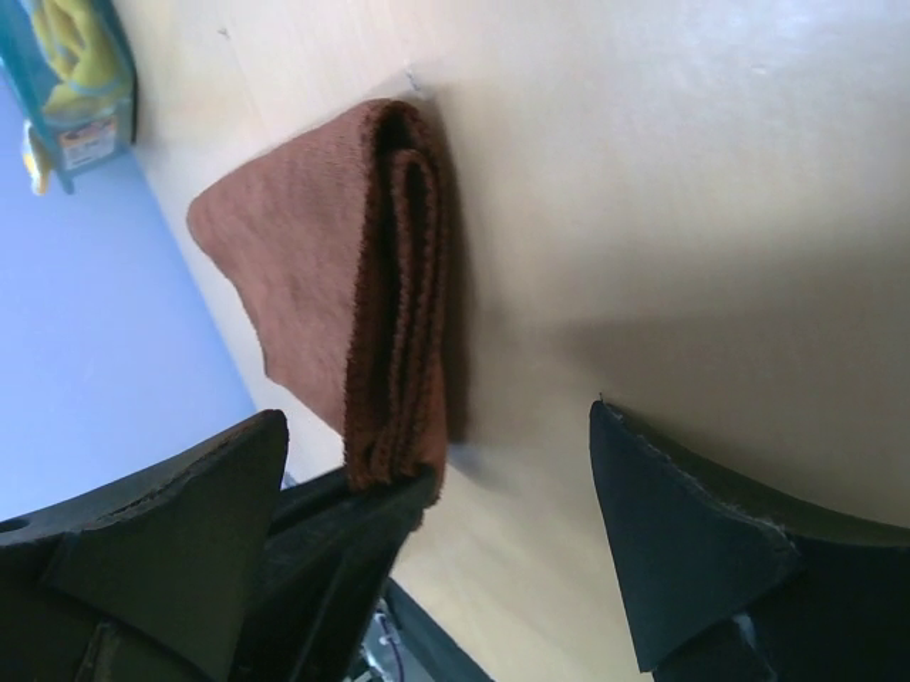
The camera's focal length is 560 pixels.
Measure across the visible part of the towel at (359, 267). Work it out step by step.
True span ≈ 12.2 cm
Edge pixels: (290, 140), (447, 429)
Span in the image = √((447 − 290)² + (429 − 140)²) = 329 px
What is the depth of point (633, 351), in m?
0.125
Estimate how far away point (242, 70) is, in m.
0.235
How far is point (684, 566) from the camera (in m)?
0.088
